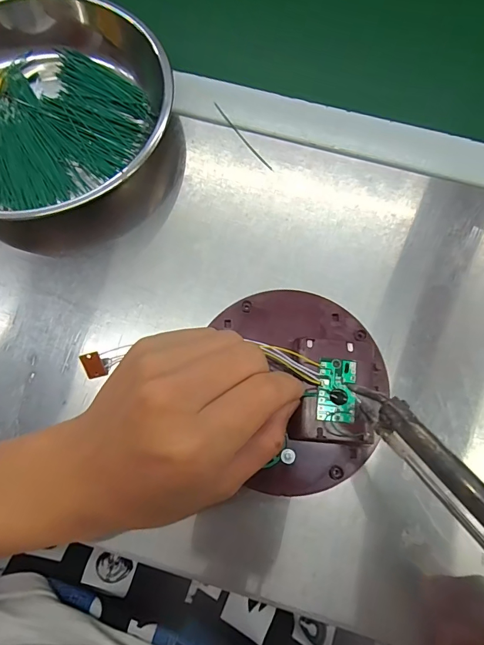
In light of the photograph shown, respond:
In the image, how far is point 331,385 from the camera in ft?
0.755

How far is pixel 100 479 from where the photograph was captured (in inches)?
7.10

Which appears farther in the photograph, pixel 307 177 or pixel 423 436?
pixel 307 177

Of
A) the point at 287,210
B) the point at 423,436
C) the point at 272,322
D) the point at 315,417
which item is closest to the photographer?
the point at 423,436

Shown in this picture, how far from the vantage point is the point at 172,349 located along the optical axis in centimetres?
19.6

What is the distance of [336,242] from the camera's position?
0.913 ft

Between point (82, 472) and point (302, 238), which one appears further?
point (302, 238)

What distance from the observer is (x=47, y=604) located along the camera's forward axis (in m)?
0.309

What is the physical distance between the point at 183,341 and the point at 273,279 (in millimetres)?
93

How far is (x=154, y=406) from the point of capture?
0.166 m

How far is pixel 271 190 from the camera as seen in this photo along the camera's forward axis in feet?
0.954

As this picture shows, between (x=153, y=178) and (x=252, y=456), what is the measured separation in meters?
0.236

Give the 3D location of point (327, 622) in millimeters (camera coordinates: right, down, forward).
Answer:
(75, 262, 351)

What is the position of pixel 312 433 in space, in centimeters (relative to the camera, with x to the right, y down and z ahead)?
(4.0, 6.2, 22.4)

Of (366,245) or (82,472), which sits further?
(366,245)

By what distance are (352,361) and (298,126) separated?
18.7 centimetres

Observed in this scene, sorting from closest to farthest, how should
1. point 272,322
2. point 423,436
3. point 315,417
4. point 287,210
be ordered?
point 423,436 < point 315,417 < point 272,322 < point 287,210

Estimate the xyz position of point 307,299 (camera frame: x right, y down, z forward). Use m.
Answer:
(0.043, -0.015, 0.262)

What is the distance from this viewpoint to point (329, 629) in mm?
347

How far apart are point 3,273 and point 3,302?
0.067 ft

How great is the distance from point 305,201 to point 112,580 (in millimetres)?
343

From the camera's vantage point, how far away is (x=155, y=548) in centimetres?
45.4
